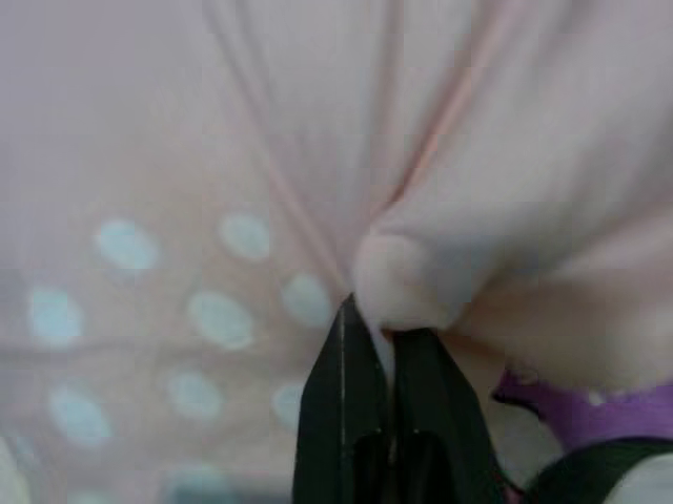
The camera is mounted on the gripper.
### Say the depth of the surface at x=339, y=382. Give it in centimetres. Roughly is fine.
Estimated at 7 cm.

### Tell me how far into the scene the surface at x=340, y=44 sits, measured from the camera. Give it in centimetres. Roughly is fine.
8 cm or so.

### Could you work out the distance between the surface at x=339, y=382 and the surface at x=428, y=257? Give it in centimetres. Roughly is fine.
Estimated: 3 cm.

